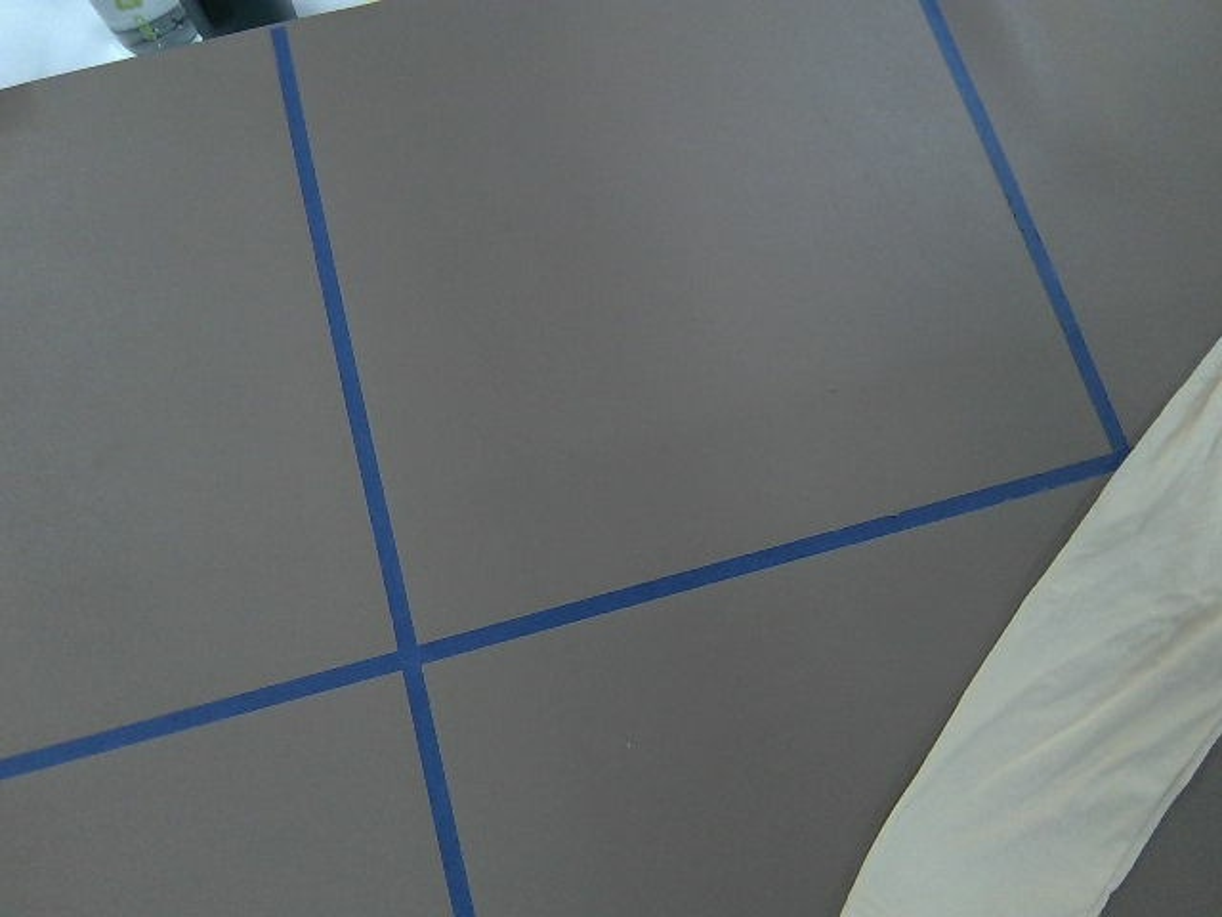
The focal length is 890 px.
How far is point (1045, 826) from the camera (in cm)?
43.8
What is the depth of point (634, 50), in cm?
55.2
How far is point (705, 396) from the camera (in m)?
0.497
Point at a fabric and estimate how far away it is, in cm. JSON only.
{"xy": [1089, 717], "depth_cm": 45.1}
